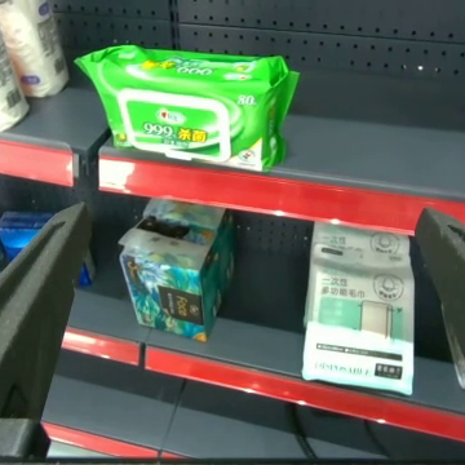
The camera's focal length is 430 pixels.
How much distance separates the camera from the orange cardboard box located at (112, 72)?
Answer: not found
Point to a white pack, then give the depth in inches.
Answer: (361, 310), 27.6in
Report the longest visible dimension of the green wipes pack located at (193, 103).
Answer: ~7.3in
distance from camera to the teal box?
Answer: ~25.2in
